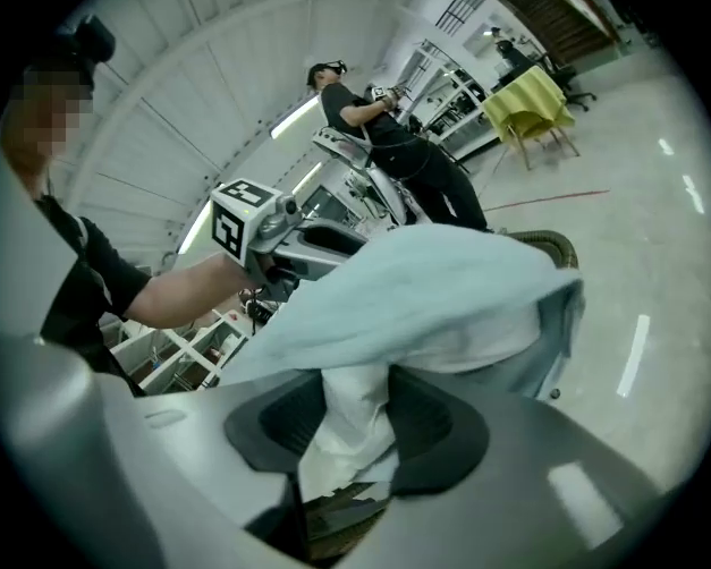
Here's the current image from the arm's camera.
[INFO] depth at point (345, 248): 22 cm
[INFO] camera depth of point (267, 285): 21 cm
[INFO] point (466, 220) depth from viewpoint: 100 cm
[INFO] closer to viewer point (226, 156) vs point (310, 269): point (310, 269)
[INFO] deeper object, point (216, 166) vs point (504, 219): point (216, 166)
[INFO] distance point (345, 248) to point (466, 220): 116 cm
